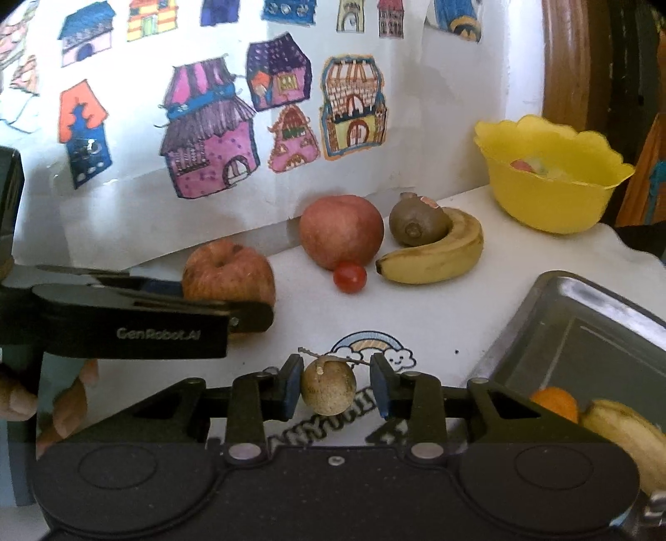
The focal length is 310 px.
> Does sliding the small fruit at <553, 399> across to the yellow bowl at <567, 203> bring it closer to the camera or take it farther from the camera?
farther
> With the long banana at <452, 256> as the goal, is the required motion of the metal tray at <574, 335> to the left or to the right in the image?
left
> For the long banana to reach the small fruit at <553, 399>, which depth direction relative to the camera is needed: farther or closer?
closer
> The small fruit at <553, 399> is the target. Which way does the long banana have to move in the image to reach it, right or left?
right
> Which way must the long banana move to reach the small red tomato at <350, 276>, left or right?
left
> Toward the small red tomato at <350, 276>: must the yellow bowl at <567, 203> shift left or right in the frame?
left
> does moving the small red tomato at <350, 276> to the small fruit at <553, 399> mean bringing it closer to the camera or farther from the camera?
closer
